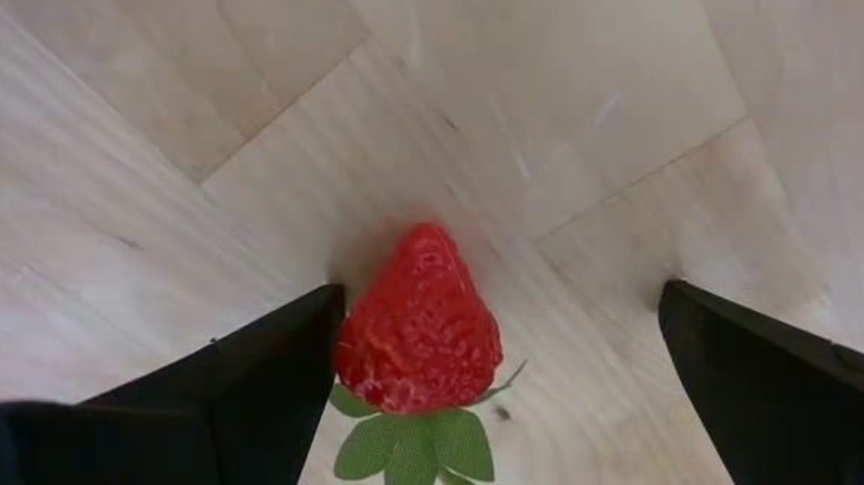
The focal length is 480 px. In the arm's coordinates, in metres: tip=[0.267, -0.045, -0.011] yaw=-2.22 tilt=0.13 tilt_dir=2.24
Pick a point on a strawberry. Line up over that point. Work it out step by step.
Strawberry: at (418, 328)
Spot straight below the gripper: (501, 302)
Gap right in the image ≈ -0.016 m
Gap up in the image ≈ 0.009 m (as if seen from straight overhead; perspective puts the point's pixel below the landing spot)
Image right, in the arm's axes = (cos(yaw), sin(yaw)) = (cos(-2.22), sin(-2.22)) = (-0.605, -0.797)
Image up, in the arm's axes = (-sin(yaw), cos(yaw)) = (0.797, -0.605)
Move = gap right × image right + gap up × image up = -0.016 × (-0.605, -0.797) + 0.009 × (0.797, -0.605) = (0.017, 0.007) m
New position = tip + move = (0.267, -0.045) + (0.017, 0.007) = (0.284, -0.038) m
Length of the move = √(0.017² + 0.007²) = 0.018 m
Lined up already (within 0.02 m)? 0.018 < 0.02, so yes
